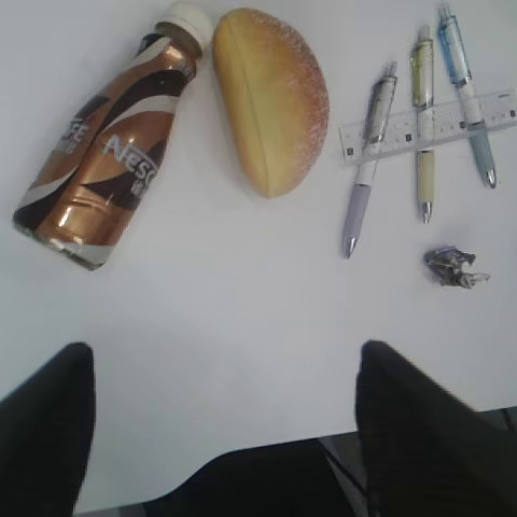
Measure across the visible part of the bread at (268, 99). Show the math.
Real span ≈ 6.0 cm
Edges: (227, 110), (324, 85)
Apparent span = √((324 - 227)² + (110 - 85)²) = 100 px
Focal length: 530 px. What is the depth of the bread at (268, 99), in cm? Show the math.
Distance = focal length · real span / apparent span = 530 · 6.0 / 100 = 31.8 cm
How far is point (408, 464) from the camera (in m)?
0.092
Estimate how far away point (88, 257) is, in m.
0.289
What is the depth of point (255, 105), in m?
0.316
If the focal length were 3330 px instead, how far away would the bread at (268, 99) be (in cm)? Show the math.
Distance = focal length · real span / apparent span = 3330 · 6.0 / 100 = 199.8 cm
